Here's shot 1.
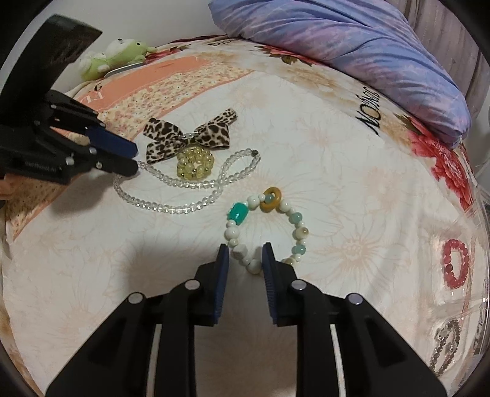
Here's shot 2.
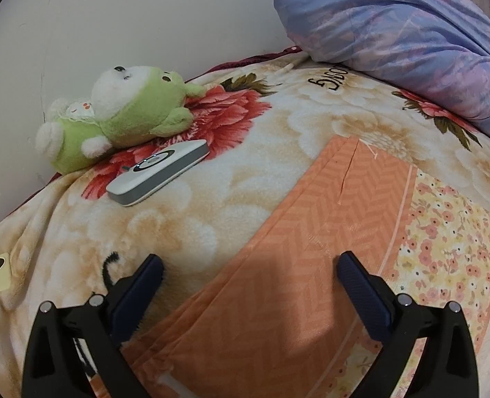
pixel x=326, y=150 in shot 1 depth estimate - 6.9 in
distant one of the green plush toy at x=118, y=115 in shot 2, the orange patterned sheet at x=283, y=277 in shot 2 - the green plush toy
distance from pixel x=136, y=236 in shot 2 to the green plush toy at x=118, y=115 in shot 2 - 6.2 in
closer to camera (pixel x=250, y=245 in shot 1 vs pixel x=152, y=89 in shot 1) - pixel x=250, y=245 in shot 1
